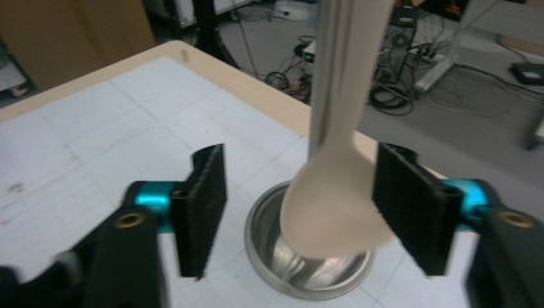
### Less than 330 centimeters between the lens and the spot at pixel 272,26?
yes

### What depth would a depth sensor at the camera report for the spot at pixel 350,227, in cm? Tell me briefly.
Maybe 21.3 centimeters.

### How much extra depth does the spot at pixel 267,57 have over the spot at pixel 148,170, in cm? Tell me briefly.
Just about 152.1 centimeters.

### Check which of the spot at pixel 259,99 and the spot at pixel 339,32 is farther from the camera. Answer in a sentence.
It would be the spot at pixel 259,99.

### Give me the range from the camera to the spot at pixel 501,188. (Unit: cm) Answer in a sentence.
That's 111.5 centimeters.

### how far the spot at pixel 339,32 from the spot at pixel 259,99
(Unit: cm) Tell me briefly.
Just about 35.6 centimeters.

